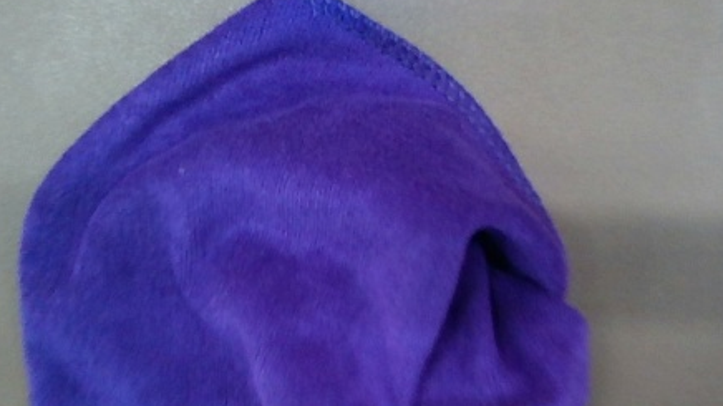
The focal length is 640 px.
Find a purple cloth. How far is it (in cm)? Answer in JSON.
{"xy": [307, 338], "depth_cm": 17.2}
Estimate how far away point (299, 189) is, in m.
0.164
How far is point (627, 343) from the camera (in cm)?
19.7
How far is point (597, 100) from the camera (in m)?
0.180
